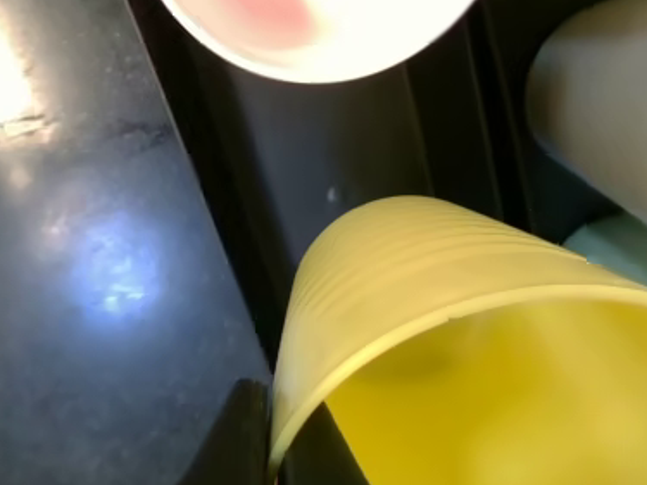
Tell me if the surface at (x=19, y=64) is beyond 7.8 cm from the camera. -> Yep
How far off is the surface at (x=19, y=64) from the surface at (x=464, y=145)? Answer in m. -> I get 0.164 m.
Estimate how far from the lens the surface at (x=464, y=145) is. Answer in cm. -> About 21.9 cm.
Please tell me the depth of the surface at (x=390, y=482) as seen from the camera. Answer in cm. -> Approximately 12.8 cm.
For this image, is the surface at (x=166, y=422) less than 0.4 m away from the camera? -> Yep
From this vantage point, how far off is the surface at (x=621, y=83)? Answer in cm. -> 16.1 cm or so.
